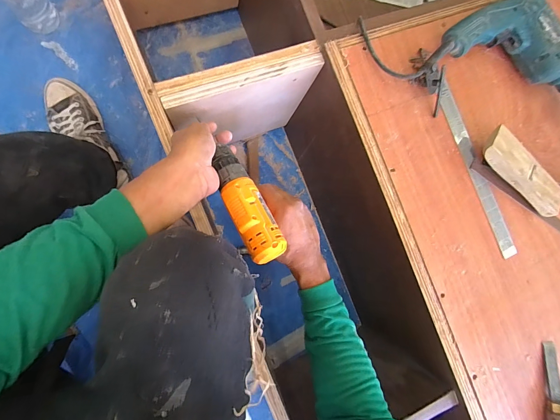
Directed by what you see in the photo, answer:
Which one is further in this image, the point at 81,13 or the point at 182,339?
the point at 81,13

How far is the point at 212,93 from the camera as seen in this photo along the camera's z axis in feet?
1.428

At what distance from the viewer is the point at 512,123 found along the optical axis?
0.512 m

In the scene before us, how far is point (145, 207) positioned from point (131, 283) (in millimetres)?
102

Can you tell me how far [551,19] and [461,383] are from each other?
587 mm

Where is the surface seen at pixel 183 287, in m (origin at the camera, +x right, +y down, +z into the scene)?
(-0.079, 0.063, 0.240)

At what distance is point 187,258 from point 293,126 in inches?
21.10

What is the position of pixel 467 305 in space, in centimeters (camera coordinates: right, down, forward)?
(30.3, 15.5, 47.6)

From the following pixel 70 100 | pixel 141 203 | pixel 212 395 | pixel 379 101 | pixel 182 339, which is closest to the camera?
pixel 182 339

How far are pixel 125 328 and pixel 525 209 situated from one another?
60.9 cm

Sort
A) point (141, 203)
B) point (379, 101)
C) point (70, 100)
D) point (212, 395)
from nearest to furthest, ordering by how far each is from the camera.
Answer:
1. point (212, 395)
2. point (141, 203)
3. point (379, 101)
4. point (70, 100)

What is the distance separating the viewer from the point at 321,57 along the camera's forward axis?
0.473m

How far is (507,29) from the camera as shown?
0.467m

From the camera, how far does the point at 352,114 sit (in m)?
0.458

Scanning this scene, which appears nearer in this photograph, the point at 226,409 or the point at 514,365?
the point at 226,409

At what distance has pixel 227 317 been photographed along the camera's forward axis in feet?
0.885

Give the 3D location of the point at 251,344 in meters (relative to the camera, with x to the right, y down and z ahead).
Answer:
(-0.033, 0.157, 0.344)

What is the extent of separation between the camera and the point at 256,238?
0.377 meters

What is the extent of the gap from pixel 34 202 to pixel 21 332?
27.5cm

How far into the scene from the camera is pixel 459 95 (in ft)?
1.646

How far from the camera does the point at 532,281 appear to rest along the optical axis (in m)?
0.500

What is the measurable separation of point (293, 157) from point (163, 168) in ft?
1.614
